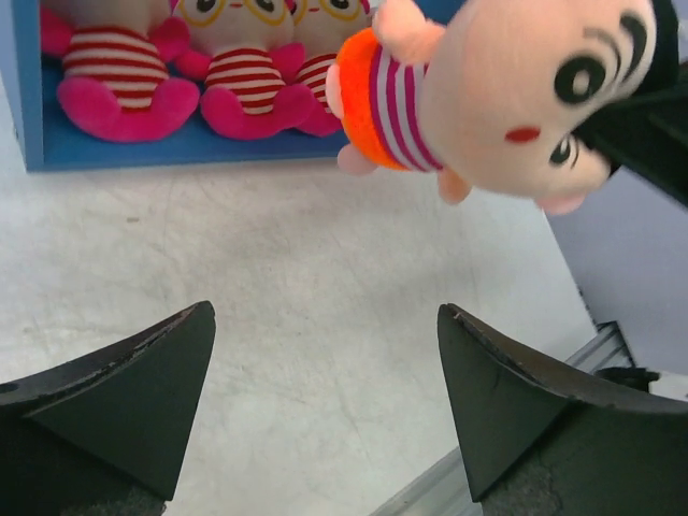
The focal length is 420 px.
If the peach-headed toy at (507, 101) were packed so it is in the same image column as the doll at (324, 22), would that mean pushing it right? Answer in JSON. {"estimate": "no"}
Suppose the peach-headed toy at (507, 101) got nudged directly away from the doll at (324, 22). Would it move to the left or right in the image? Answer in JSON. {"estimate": "right"}
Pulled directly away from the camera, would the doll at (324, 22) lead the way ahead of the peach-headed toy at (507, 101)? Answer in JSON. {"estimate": "yes"}
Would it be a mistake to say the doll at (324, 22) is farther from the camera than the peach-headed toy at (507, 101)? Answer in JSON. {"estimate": "no"}
